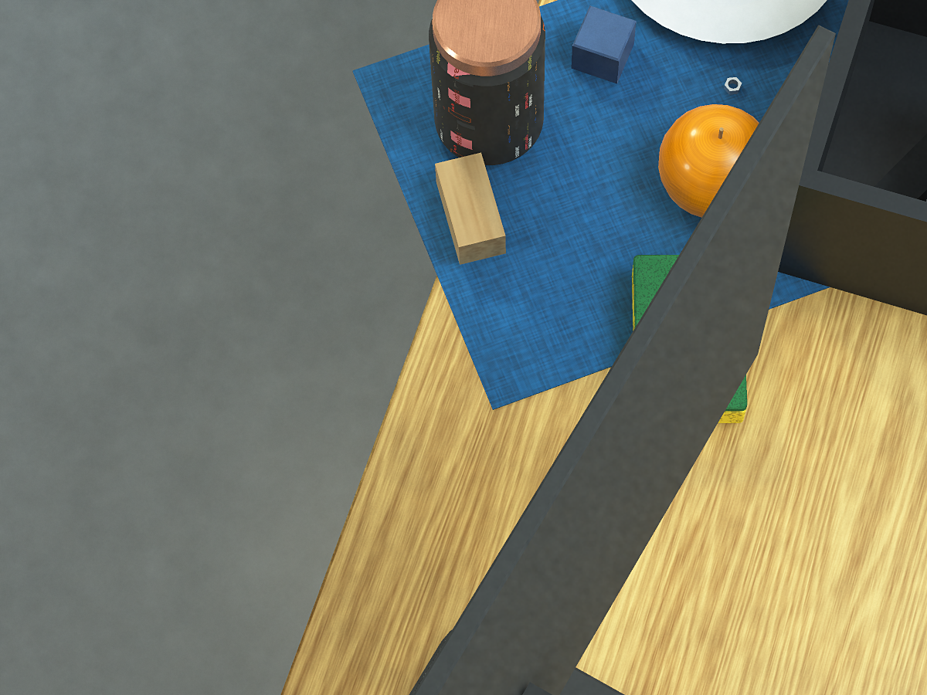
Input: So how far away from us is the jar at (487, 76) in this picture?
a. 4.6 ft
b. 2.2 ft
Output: a
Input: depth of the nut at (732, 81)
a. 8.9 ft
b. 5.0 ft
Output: b
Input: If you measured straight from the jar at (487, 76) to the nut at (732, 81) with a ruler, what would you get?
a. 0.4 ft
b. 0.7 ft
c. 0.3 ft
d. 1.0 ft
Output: b
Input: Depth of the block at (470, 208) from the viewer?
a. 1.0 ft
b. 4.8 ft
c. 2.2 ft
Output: b
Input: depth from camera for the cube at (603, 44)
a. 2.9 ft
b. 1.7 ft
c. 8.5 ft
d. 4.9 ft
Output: d
